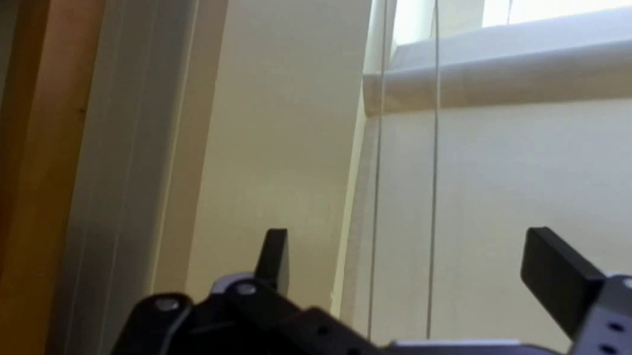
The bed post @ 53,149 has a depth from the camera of 35.2 cm.
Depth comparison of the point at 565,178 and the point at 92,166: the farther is the point at 92,166.
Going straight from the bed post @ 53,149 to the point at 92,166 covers 19.2 cm.
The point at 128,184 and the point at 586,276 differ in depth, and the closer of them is the point at 586,276.
